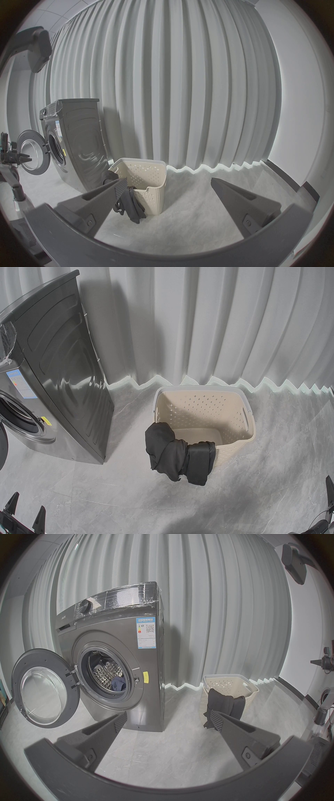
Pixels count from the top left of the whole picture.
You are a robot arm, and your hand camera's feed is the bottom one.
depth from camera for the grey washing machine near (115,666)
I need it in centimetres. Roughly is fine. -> Approximately 69 cm
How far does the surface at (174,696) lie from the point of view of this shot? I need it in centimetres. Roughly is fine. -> Approximately 95 cm
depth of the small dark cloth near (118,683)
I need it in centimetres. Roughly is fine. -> Approximately 53 cm
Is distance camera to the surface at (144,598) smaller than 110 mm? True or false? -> False
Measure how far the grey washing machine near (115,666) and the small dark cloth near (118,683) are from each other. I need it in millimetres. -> Approximately 234 mm
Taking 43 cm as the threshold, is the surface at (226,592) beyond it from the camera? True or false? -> True
